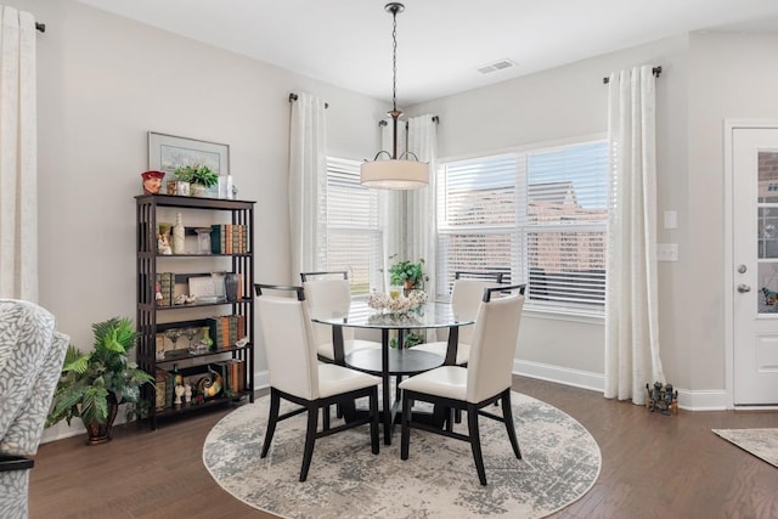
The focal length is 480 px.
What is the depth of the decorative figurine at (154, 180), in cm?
336.7
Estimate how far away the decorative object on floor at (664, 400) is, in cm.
358.6
